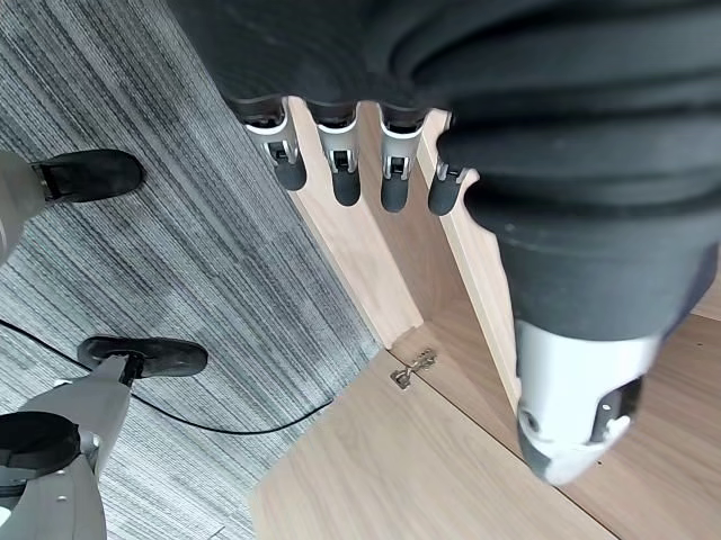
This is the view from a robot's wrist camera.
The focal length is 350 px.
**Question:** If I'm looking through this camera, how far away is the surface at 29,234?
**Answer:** 508 millimeters.

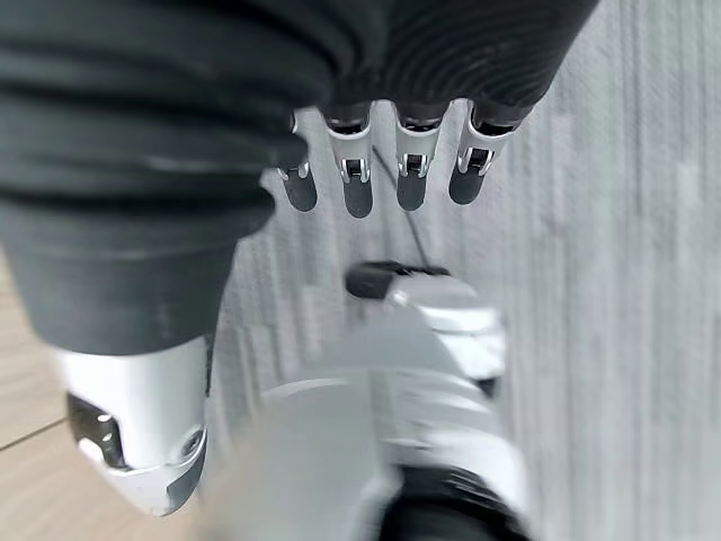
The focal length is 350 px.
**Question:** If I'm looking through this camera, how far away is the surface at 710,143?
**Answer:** 566 millimeters.

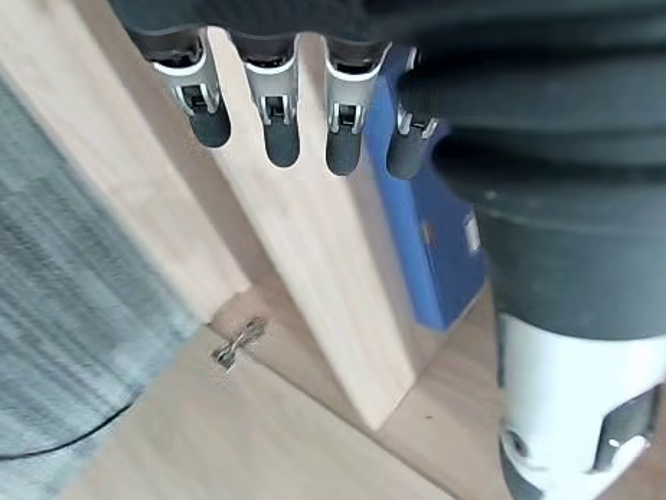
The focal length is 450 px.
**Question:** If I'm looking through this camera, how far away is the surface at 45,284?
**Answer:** 637 millimeters.

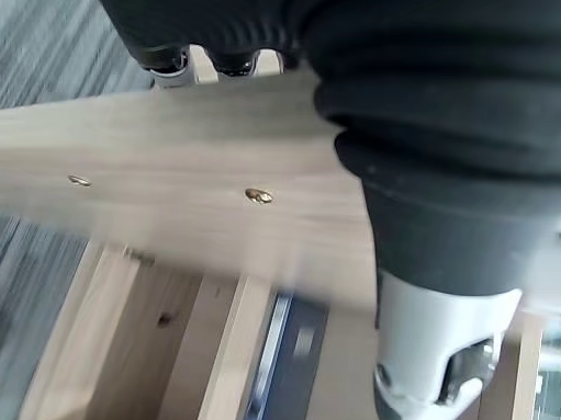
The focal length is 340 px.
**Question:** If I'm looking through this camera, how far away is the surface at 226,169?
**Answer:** 120 millimeters.

